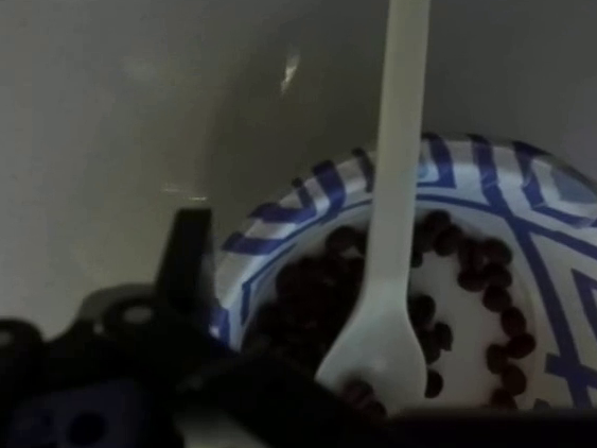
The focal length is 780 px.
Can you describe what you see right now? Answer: In dim light, I see a white spoon resting in a patterned bowl of small dark red, bean-like pieces, with part of my dark gripper in front.
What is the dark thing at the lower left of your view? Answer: It looks like part of my own gripper.
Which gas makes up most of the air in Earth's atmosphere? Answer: Nitrogen.
Tell me whether pixel (200, 266) is closer to the camera than pixel (459, 280). (Y/N) Answer: Y
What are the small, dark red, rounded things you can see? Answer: They look like beans.
